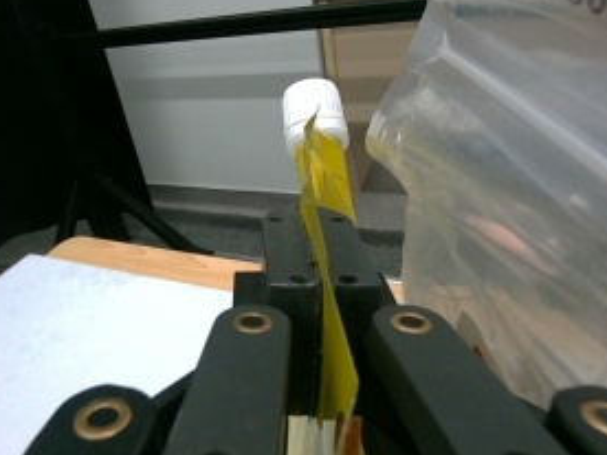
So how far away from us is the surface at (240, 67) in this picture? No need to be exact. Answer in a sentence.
Looking through the camera, the surface at (240, 67) is about 1.4 m away.
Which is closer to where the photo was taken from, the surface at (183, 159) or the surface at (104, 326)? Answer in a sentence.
Comparing the surface at (183, 159) with the surface at (104, 326), the nearer to the camera is the surface at (104, 326).
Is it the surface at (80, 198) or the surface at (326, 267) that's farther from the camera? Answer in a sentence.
Of the surface at (80, 198) and the surface at (326, 267), the camera is farther from the surface at (80, 198).
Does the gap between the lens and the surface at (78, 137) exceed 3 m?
no
